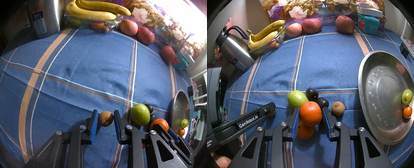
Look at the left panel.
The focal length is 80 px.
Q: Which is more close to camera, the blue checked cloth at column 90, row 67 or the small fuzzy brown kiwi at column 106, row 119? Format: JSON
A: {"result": "small fuzzy brown kiwi"}
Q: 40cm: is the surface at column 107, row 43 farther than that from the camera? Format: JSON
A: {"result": false}
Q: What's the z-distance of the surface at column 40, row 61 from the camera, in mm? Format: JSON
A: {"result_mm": 139}
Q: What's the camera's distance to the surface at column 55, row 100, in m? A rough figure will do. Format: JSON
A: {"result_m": 0.13}
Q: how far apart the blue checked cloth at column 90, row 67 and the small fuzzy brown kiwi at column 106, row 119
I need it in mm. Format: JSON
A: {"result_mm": 112}
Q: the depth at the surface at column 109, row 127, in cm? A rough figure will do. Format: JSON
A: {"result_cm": 14}
